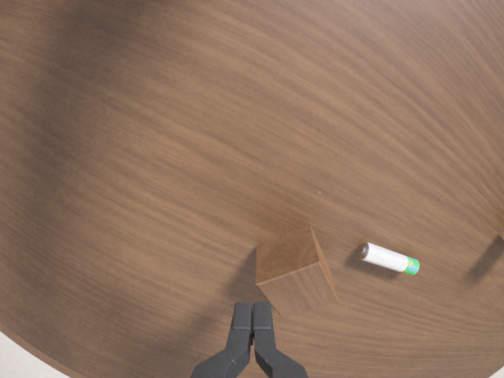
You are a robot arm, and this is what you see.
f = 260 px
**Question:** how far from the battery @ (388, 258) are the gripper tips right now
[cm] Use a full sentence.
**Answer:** The straight-line distance between the gripper tips and the battery @ (388, 258) is 8.0 centimetres.

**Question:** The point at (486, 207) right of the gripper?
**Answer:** yes

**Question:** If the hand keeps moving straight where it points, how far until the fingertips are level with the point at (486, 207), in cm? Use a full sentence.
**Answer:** Depth-wise, along the approach, the point at (486, 207) lies in front of the fingers by 3.7 centimetres.

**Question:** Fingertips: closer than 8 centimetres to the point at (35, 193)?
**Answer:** no

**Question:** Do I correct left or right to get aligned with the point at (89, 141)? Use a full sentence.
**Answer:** To line up with the point at (89, 141), the gripper must shift left.

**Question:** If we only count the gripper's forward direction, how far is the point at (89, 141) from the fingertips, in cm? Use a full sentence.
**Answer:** The axial distance from the jaws to the point at (89, 141) is 3.3 centimetres.

